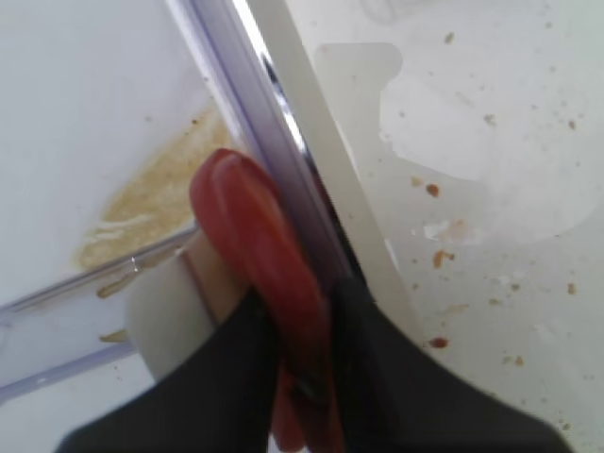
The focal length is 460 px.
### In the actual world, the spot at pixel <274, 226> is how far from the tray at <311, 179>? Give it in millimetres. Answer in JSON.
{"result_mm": 46}

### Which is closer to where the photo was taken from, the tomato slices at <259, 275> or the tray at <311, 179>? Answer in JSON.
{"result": "tomato slices"}

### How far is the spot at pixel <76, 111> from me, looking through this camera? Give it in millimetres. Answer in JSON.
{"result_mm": 152}

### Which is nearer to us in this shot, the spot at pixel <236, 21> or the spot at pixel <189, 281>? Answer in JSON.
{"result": "spot at pixel <189, 281>"}

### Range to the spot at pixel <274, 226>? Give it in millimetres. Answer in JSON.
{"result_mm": 108}

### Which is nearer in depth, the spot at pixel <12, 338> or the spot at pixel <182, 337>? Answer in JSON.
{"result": "spot at pixel <182, 337>"}

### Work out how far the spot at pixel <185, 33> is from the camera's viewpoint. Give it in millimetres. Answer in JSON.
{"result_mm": 143}

